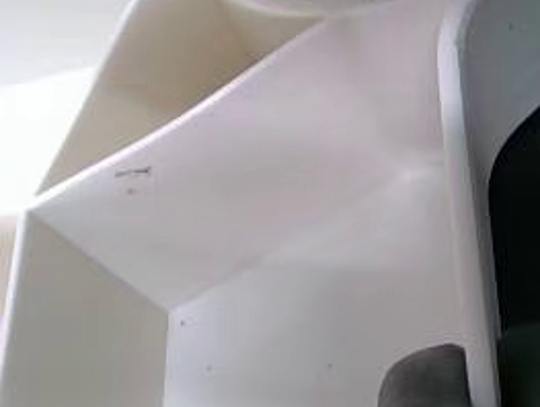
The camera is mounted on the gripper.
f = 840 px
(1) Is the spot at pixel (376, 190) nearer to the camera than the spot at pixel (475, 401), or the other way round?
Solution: The spot at pixel (475, 401) is closer.
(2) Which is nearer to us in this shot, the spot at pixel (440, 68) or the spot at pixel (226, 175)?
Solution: The nearer one is the spot at pixel (440, 68).
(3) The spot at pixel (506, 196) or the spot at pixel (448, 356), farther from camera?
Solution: The farther one is the spot at pixel (506, 196).
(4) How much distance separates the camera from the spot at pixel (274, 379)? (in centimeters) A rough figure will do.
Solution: It's about 13 cm away.
